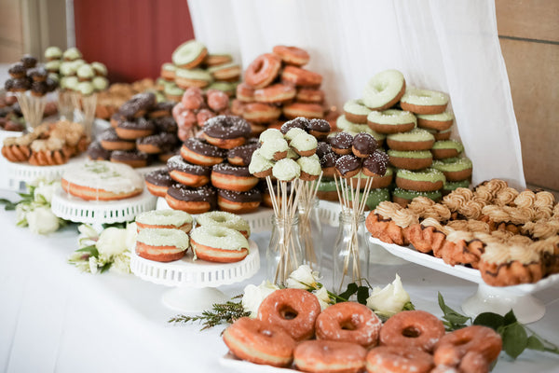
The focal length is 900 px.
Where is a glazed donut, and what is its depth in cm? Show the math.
Location: (259, 342)
Edges: (224, 331), (293, 353)
Size in pixels = √((293 − 224)² + (353 − 331)²) = 72 px
Actual size ≈ 8.7 cm
Depth = focal length × actual size / size in pixels = 900 × 8.7 / 72 = 108.7 cm
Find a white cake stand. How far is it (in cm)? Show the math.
Location: (484, 291)
Edges: (370, 239), (543, 310)
Size in pixels = √((543 − 370)² + (310 − 239)²) = 187 px
Actual size ≈ 26.5 cm
Depth = focal length × actual size / size in pixels = 900 × 26.5 / 187 = 127.5 cm
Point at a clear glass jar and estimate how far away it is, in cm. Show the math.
Location: (350, 252)
Edges: (344, 290), (352, 210)
Size in pixels = √((352 − 344)² + (290 − 210)²) = 80 px
Actual size ≈ 12.1 cm
Depth = focal length × actual size / size in pixels = 900 × 12.1 / 80 = 136.1 cm
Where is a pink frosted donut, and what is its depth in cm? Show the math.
Location: (348, 324)
Edges: (317, 321), (380, 327)
Size in pixels = √((380 − 317)² + (327 − 321)²) = 63 px
Actual size ≈ 8.0 cm
Depth = focal length × actual size / size in pixels = 900 × 8.0 / 63 = 114.3 cm
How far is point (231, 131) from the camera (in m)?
1.483
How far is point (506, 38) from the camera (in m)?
1.581
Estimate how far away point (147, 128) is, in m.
1.764
